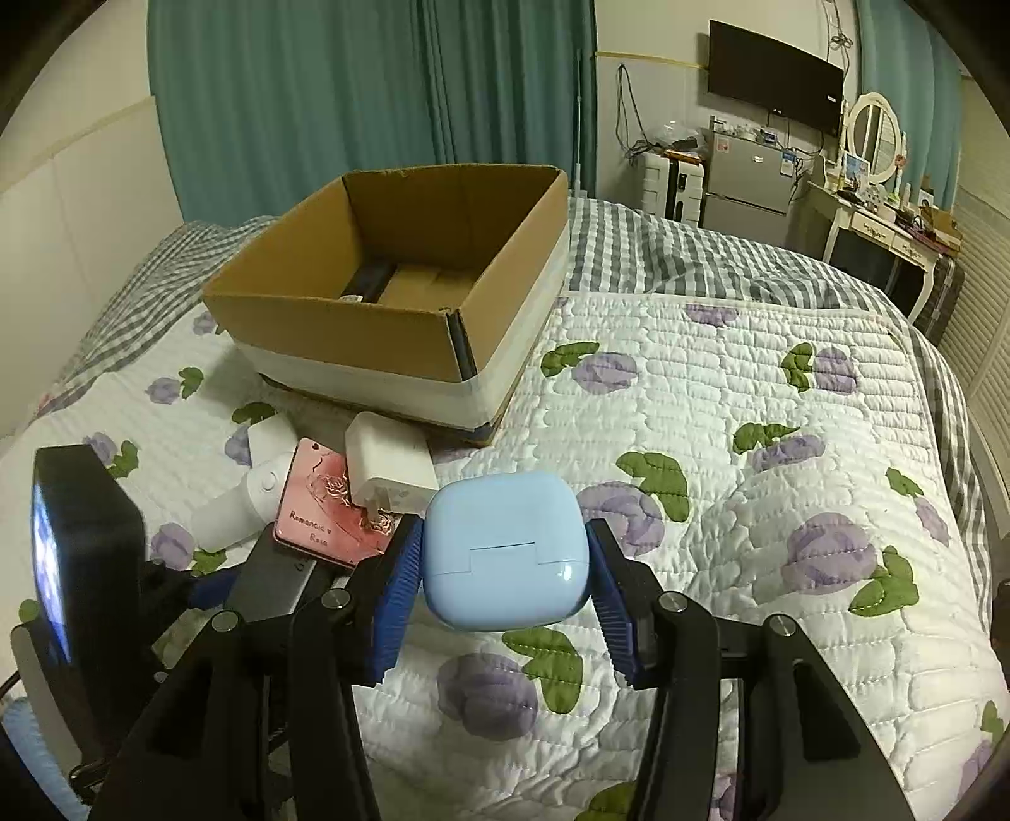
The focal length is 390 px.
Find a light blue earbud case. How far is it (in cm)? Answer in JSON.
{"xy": [505, 549], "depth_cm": 10.0}
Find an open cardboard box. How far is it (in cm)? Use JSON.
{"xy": [404, 285], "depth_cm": 34.7}
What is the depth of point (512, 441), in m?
0.24
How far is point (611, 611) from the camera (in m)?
0.08
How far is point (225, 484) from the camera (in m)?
0.23
